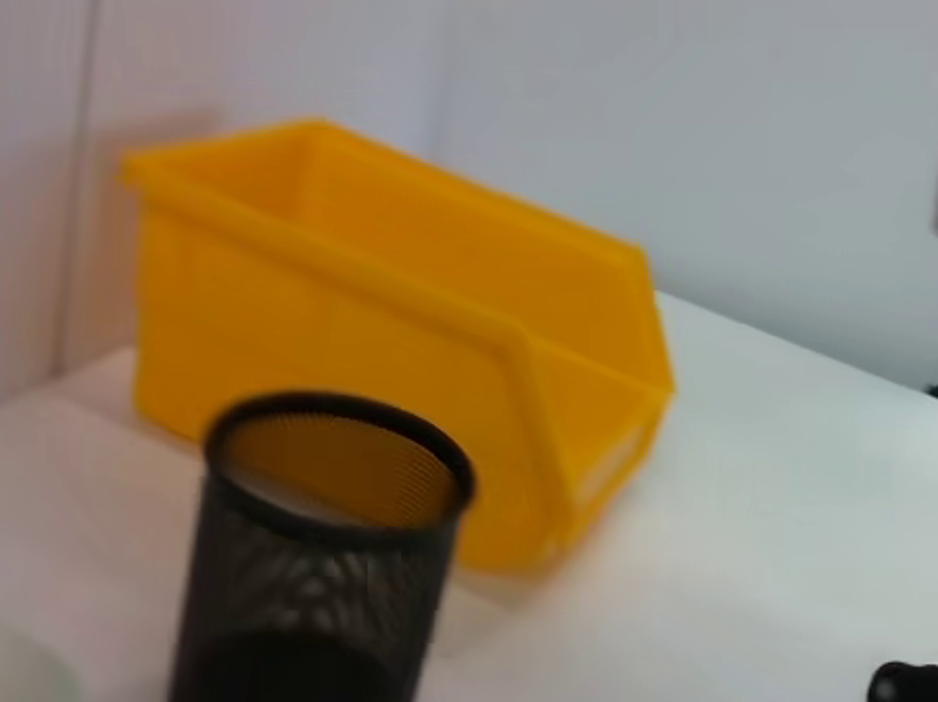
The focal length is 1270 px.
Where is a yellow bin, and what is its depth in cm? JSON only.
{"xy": [316, 258], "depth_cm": 49.3}
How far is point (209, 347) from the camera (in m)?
0.531
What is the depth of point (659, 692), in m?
0.499
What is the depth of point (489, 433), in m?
0.497
